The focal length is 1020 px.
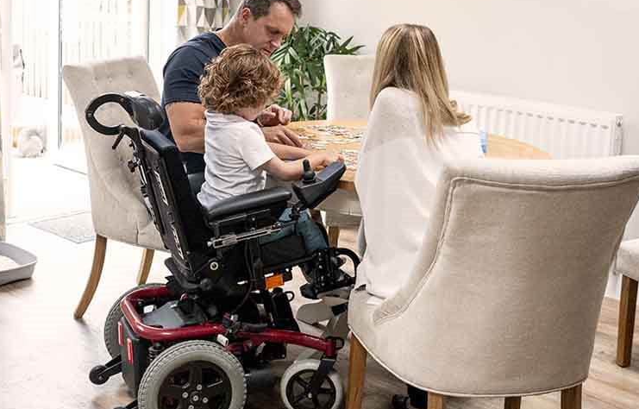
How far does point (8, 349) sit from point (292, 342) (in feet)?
3.58

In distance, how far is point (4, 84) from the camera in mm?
4707

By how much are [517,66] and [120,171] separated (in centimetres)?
194

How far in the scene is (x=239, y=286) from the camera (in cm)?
287

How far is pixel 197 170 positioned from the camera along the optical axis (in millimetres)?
3257

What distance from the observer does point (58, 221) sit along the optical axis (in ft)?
16.4

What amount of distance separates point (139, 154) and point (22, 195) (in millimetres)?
2813

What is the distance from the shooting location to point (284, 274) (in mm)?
2948

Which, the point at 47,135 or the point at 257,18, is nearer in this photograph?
the point at 257,18

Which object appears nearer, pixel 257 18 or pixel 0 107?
pixel 257 18

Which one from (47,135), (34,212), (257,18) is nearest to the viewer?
(257,18)

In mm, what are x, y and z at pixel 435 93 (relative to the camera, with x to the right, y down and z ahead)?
(297, -286, 2629)

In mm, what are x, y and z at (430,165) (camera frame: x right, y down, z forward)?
(278, -99, 2561)

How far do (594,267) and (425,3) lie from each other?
269cm

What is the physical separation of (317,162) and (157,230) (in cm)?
68

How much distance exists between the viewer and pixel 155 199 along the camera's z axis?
9.42ft

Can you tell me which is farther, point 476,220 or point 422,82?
point 422,82

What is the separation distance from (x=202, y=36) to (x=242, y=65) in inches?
24.2

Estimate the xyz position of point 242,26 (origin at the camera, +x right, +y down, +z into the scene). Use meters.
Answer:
(-0.26, -0.59, 3.37)

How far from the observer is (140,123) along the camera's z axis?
9.18 feet

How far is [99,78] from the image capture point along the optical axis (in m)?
3.56

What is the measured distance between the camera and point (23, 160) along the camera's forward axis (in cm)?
603

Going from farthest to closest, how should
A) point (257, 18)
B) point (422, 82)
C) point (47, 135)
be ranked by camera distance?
point (47, 135), point (257, 18), point (422, 82)
